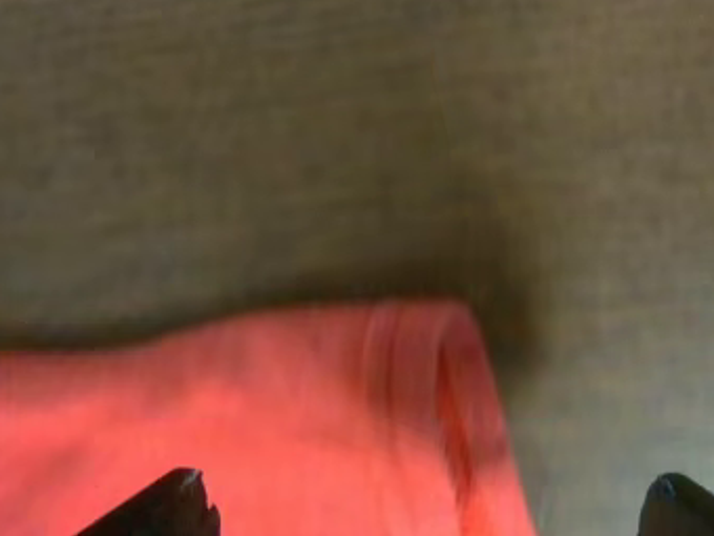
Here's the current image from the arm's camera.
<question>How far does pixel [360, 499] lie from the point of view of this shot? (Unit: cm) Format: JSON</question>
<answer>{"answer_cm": 13.4}</answer>
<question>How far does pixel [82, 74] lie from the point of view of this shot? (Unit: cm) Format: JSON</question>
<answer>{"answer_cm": 14.2}</answer>
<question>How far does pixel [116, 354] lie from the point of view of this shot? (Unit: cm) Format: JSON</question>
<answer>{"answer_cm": 14.3}</answer>
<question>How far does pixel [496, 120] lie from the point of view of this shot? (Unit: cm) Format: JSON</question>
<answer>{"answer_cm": 12.5}</answer>
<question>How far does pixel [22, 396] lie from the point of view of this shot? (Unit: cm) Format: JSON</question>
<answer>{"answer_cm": 14.8}</answer>
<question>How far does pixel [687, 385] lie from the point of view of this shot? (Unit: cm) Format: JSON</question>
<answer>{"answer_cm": 12.0}</answer>
